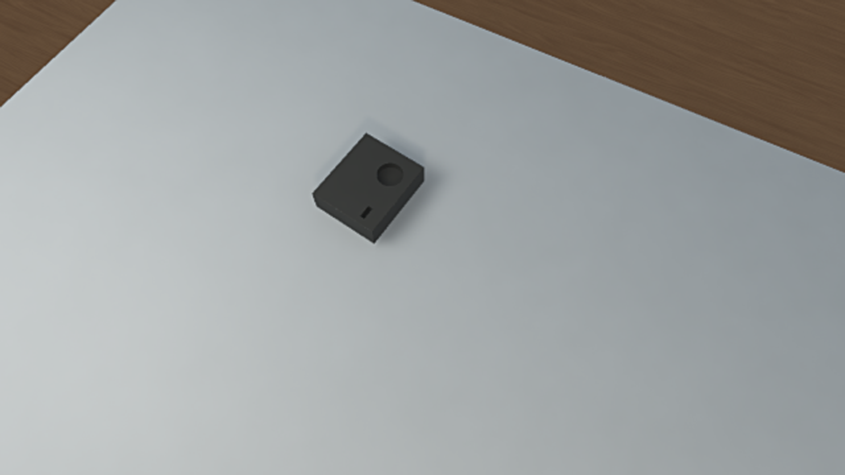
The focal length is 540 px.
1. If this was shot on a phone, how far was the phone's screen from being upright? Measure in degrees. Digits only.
65
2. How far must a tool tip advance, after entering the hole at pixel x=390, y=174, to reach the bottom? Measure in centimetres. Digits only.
0.7
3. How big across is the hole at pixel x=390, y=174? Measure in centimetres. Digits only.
2.2
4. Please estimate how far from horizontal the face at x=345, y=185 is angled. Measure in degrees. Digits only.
0
